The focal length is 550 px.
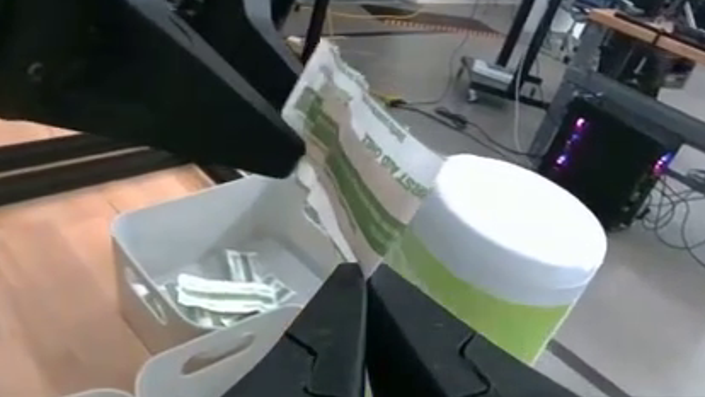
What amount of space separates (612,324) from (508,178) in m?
2.01

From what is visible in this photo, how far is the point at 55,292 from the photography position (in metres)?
0.44

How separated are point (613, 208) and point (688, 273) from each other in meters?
0.42

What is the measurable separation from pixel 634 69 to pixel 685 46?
0.32 meters

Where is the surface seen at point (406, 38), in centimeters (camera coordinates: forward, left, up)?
(444.2, -42.3, 128.8)

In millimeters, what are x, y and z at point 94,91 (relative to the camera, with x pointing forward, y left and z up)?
(143, 69, 29)

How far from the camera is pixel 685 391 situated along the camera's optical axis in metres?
1.90

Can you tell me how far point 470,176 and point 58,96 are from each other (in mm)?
243

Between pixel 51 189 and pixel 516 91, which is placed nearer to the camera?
pixel 51 189

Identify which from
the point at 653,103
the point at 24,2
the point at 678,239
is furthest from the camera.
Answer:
the point at 678,239

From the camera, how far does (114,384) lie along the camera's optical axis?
38.9cm

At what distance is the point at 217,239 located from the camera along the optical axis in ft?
1.71

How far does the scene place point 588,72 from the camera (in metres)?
2.83

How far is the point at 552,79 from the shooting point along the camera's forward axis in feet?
12.62

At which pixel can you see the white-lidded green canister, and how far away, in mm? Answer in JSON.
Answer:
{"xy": [501, 266], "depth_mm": 289}

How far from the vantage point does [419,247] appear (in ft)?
1.05

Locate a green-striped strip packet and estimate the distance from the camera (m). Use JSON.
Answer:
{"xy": [348, 162], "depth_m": 0.104}

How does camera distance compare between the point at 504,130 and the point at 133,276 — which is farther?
the point at 504,130

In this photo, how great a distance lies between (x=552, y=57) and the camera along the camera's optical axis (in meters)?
4.00
